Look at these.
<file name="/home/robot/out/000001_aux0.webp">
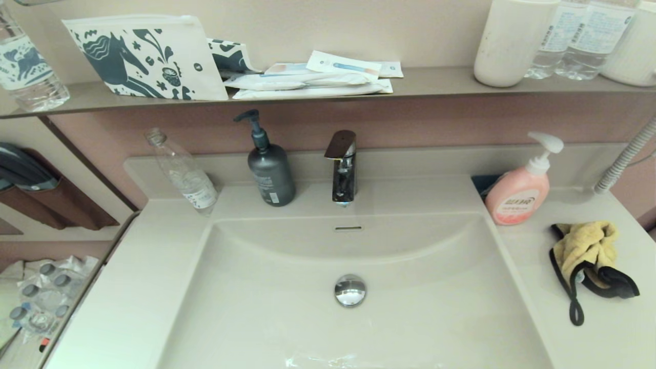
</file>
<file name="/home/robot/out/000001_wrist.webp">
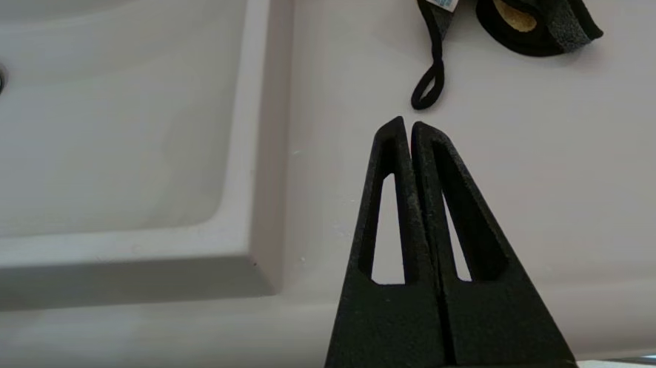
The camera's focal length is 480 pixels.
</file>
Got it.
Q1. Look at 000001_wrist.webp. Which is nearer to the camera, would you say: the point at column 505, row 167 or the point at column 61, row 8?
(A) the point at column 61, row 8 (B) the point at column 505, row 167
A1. (B)

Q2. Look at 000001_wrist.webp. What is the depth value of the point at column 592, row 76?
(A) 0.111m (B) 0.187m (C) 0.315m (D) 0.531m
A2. (C)

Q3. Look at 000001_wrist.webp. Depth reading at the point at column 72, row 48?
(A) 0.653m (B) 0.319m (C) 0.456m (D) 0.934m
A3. (C)

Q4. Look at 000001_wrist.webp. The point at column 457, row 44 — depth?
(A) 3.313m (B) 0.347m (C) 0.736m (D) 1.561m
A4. (B)

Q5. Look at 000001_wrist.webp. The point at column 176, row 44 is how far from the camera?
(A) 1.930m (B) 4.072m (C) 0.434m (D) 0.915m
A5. (C)

